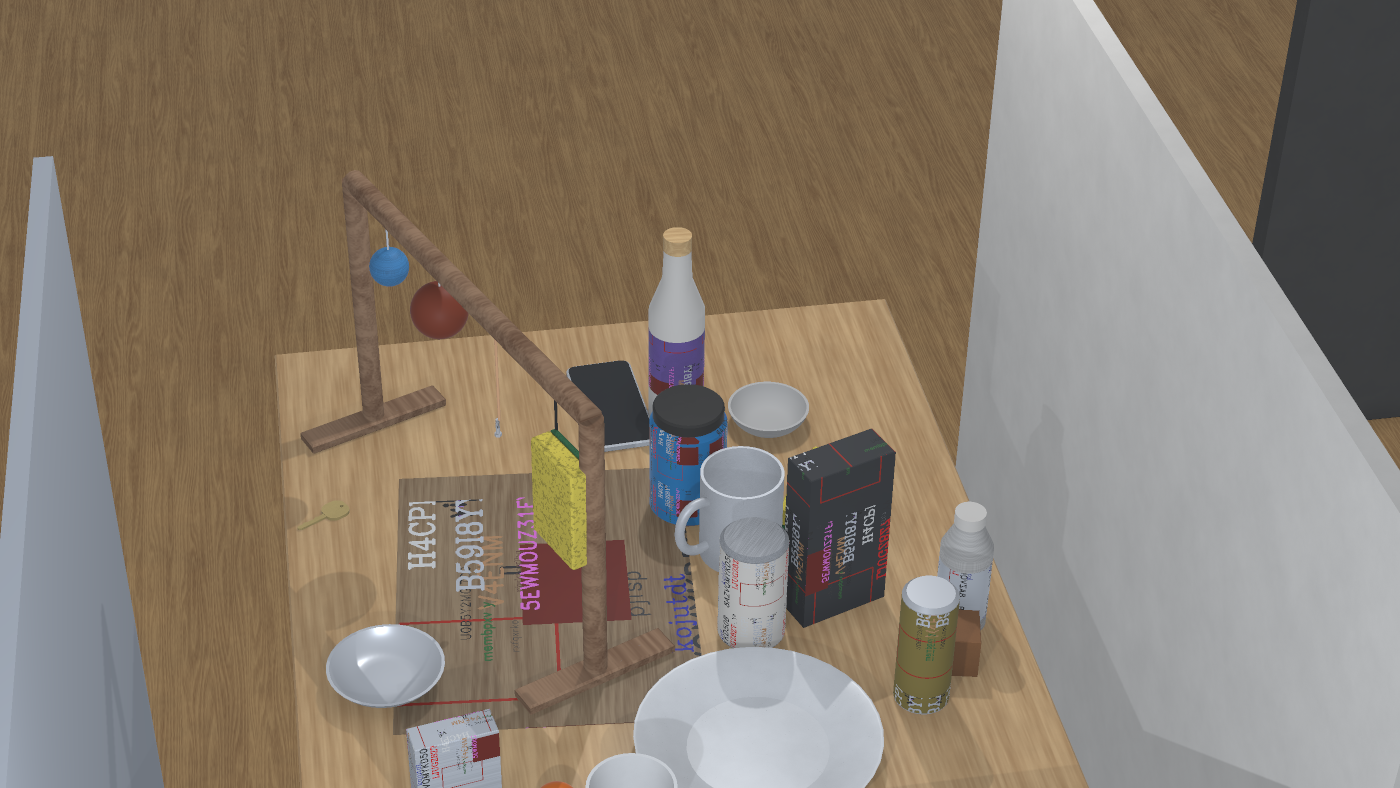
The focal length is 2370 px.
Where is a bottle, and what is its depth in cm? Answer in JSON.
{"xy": [676, 320], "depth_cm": 248.7}
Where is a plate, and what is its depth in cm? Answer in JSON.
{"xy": [760, 722], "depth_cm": 221.3}
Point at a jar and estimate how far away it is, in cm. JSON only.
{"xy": [682, 446], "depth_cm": 237.1}
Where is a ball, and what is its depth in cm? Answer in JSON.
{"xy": [389, 266], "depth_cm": 235.7}
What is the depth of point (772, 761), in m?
2.173
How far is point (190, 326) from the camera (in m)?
4.268
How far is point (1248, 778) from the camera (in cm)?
206.7
